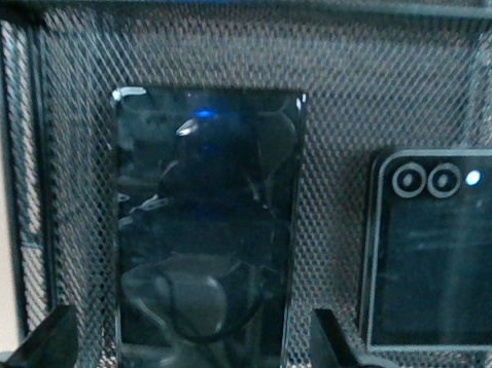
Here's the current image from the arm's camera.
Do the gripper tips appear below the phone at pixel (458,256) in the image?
Yes
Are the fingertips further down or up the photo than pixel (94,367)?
Up
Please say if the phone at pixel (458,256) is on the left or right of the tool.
Right
